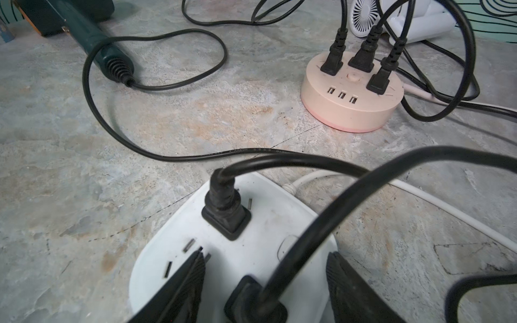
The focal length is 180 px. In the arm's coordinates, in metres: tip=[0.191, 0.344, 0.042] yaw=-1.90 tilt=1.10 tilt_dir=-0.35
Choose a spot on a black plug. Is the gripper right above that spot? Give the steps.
Black plug: pixel (223, 212)
Where the gripper would land: (263, 265)
Offset right in the image ≈ -0.022 m
Offset up in the image ≈ 0.020 m
Image right, in the arm's axes = (cos(yaw), sin(yaw)) = (cos(-1.90), sin(-1.90)) = (-0.323, -0.946)
Image up, in the arm's axes = (-sin(yaw), cos(yaw)) = (0.946, -0.323)
Move = offset right · image right + offset up · image up = -0.022 · (-0.323, -0.946) + 0.020 · (0.946, -0.323) = (0.026, 0.014) m
Goal = tip + move = (0.191, 0.344) + (0.026, 0.014) = (0.217, 0.358) m
Distance to move = √(0.026² + 0.014²) = 0.030 m
Lined up (within 0.02 m)? 0.030 ≥ 0.02, so no
